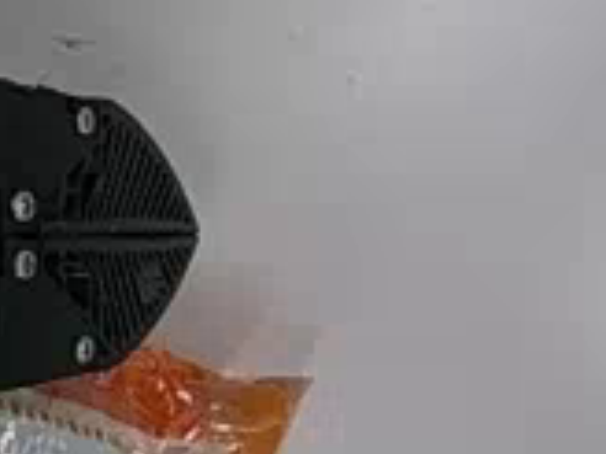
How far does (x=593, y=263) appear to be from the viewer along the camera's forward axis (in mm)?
360

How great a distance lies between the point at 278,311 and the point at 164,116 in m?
0.080

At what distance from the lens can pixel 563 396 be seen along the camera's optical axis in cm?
38.4

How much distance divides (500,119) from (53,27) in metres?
0.162

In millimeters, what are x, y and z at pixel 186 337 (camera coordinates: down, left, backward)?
(34, 35, -256)

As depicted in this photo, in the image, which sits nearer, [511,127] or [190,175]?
[190,175]

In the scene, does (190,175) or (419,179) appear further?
(419,179)

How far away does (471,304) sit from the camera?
32.3cm

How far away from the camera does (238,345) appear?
0.877 ft

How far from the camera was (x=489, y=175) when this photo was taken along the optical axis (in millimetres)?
303

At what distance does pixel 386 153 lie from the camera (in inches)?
10.67

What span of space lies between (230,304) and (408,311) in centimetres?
7.8

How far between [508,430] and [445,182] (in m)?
0.142

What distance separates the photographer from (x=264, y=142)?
24.4 centimetres

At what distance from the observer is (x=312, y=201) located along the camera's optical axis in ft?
0.858

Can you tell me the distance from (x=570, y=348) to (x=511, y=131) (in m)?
0.129

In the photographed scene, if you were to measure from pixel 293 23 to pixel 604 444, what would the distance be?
308 millimetres

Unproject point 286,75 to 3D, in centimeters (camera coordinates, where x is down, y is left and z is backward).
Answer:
(-4.5, 0.4, -24.1)

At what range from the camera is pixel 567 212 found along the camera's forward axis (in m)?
0.337

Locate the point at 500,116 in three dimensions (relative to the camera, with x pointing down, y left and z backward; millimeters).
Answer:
(-42, -75, -295)
